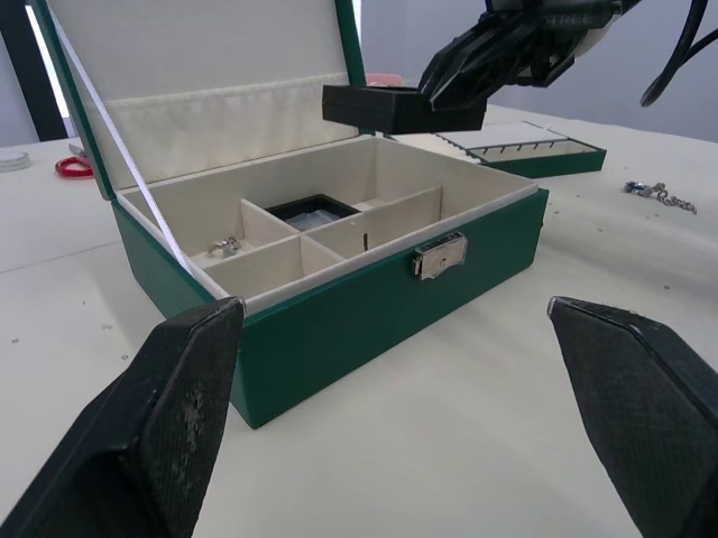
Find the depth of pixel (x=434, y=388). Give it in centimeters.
21.7 cm

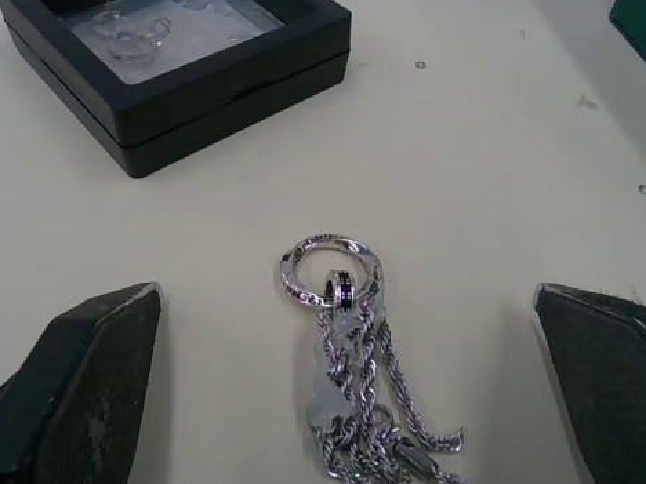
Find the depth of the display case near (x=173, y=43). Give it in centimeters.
15.2 cm

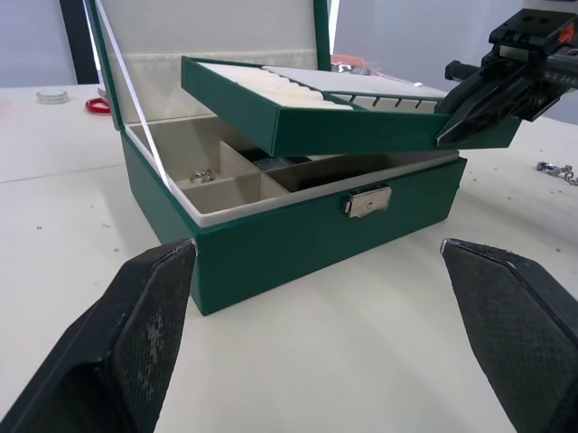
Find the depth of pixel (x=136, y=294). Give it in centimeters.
6.6 cm

